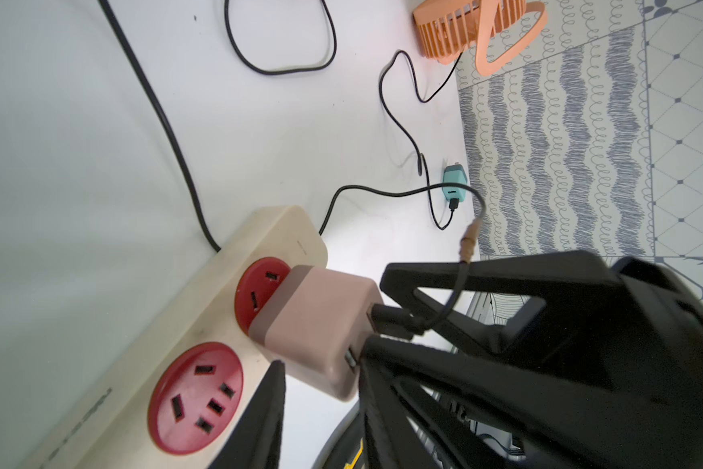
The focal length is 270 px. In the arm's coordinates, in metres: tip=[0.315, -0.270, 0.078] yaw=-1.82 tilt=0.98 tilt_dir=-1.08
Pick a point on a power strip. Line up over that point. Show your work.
Power strip: at (95, 442)
Where the gripper would land: (229, 338)
Gap right in the picture ≈ -0.054 m
Gap up in the picture ≈ -0.017 m
Picture right, in the arm's axes = (cos(yaw), sin(yaw)) = (cos(-1.82), sin(-1.82)) = (-0.247, -0.969)
Picture up, in the arm's axes = (-sin(yaw), cos(yaw)) = (0.969, -0.247)
Move = gap right × picture right + gap up × picture up = -0.054 × (-0.247, -0.969) + (-0.017) × (0.969, -0.247) = (-0.003, 0.057) m
Target = tip + move = (0.315, -0.270) + (-0.003, 0.057) = (0.312, -0.213) m
Distance to move = √((-0.003)² + 0.057²) = 0.057 m
Lined up before moving (within 0.02 m)? 0.057 ≥ 0.02, so no
